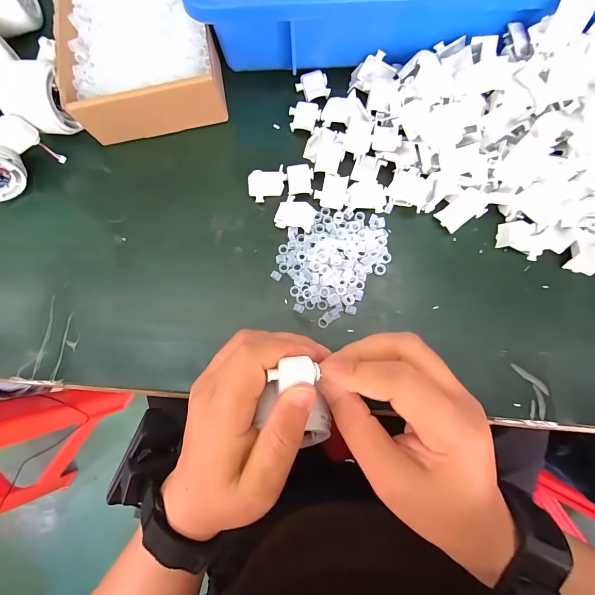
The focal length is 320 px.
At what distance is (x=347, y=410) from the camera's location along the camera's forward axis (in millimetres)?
183

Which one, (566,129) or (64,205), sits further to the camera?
(64,205)

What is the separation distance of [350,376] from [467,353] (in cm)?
13.5

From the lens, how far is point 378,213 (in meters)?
0.274

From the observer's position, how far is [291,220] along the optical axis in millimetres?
275

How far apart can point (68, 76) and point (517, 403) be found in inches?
17.99

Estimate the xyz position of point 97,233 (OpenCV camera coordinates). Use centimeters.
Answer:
(-18.8, -6.0, 28.4)

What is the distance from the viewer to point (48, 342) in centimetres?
26.6

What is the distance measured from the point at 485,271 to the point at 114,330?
0.317m

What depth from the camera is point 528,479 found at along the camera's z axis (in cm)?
40.4

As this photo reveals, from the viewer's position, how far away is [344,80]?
302 millimetres

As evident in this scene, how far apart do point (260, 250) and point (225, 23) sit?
0.188 m

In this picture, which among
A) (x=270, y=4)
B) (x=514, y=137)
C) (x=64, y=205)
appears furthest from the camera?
(x=64, y=205)

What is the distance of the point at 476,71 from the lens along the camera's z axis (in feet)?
0.788

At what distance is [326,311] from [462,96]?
199mm

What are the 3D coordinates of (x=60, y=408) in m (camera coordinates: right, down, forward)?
(-0.558, 0.257, 0.728)

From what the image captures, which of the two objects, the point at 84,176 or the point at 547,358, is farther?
the point at 84,176

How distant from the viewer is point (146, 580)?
237mm

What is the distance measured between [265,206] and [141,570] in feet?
0.973

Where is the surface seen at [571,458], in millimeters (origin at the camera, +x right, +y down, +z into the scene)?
(467, 273, 591)

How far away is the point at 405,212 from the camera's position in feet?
0.909

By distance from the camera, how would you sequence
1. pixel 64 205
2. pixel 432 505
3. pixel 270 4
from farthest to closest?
pixel 64 205, pixel 270 4, pixel 432 505
